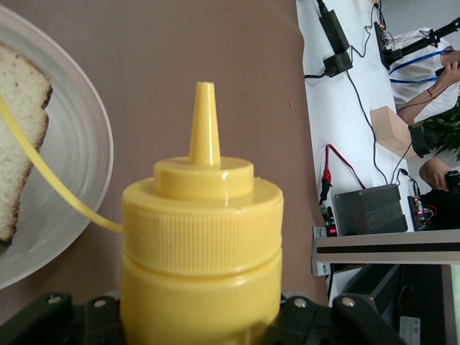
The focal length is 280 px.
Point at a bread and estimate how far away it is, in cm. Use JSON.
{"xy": [16, 146], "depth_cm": 19.0}
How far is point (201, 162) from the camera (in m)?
0.096
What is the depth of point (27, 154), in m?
0.189
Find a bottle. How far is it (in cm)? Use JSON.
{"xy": [202, 237], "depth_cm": 7.8}
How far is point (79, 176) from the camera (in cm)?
22.0
